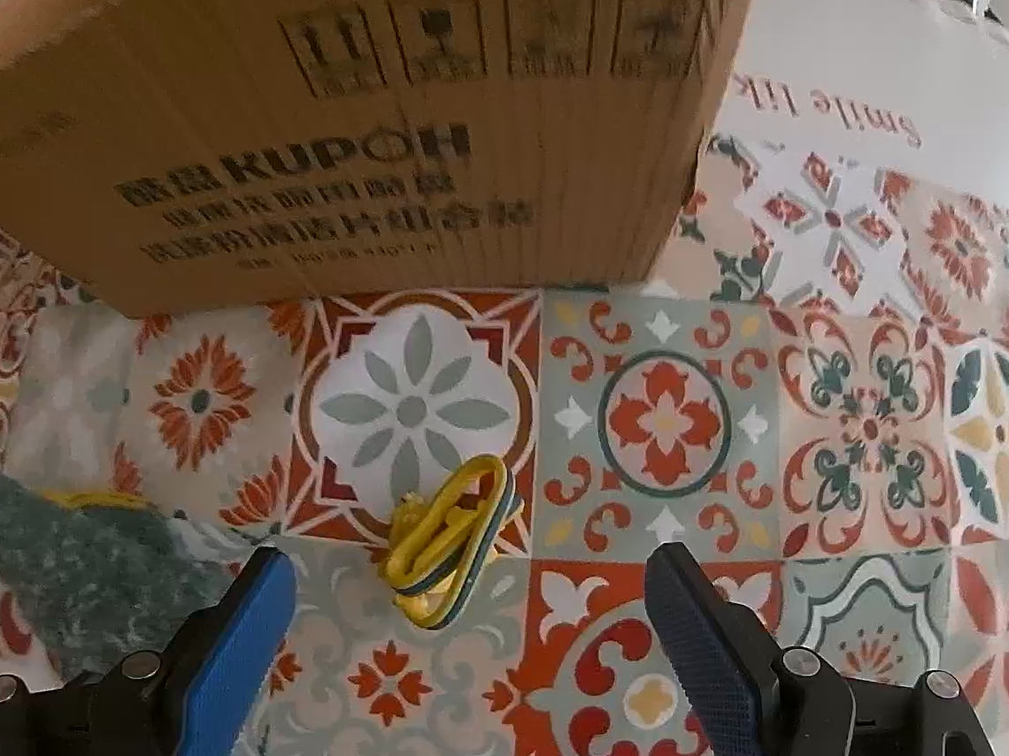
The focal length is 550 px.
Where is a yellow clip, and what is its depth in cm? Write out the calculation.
Location: (447, 540)
Edges: (399, 609), (492, 455)
Apparent span = √((492 − 399)² + (609 − 455)²) = 180 px
Real span ≈ 5.8 cm
Depth = focal length × real span / apparent span = 550 × 5.8 / 180 = 17.7 cm
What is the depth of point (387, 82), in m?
0.100
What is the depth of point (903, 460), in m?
0.170
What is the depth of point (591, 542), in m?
0.179
